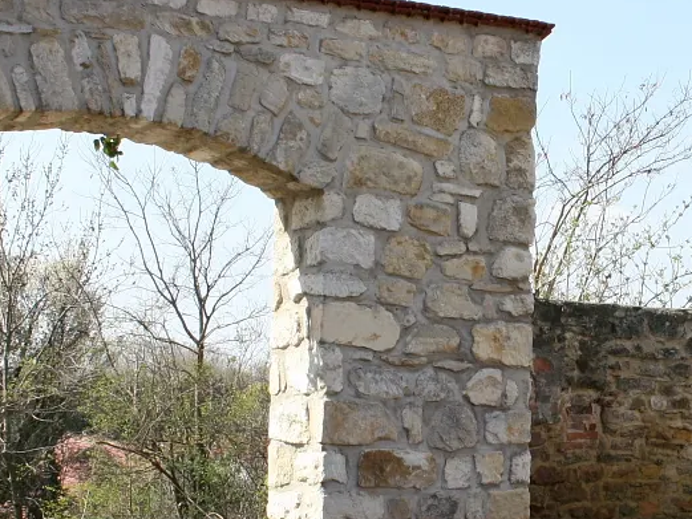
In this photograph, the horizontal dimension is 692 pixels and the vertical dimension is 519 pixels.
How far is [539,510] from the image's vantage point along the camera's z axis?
925 cm

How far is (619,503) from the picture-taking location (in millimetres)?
9525

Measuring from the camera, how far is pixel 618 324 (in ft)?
31.6

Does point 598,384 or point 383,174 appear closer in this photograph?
point 383,174

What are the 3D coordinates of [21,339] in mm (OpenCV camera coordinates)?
(-4355, 1090, 17483)

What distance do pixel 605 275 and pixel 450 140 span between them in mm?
10893

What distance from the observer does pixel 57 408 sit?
16.7 meters

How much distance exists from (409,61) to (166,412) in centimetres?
1023

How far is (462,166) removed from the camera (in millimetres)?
6203

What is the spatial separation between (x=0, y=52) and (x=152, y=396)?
10.7m

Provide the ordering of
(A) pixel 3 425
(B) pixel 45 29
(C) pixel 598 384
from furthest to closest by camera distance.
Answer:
(A) pixel 3 425 → (C) pixel 598 384 → (B) pixel 45 29

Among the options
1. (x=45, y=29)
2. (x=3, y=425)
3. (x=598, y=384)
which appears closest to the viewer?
(x=45, y=29)

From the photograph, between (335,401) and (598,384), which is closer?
(335,401)

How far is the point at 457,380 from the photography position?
6113 millimetres

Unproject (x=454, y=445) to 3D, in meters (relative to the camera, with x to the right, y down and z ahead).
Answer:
(0.53, 0.91, 6.07)

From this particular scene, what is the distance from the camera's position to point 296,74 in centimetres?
589

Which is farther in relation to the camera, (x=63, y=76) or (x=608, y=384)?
(x=608, y=384)

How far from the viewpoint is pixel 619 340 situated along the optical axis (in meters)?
9.63

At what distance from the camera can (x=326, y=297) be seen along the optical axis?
5.91 meters

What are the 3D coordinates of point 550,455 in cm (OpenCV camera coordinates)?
(156, 150, 933)

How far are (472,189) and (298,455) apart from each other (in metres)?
1.57

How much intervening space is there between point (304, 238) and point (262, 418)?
31.7 ft

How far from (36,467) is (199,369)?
2622 mm
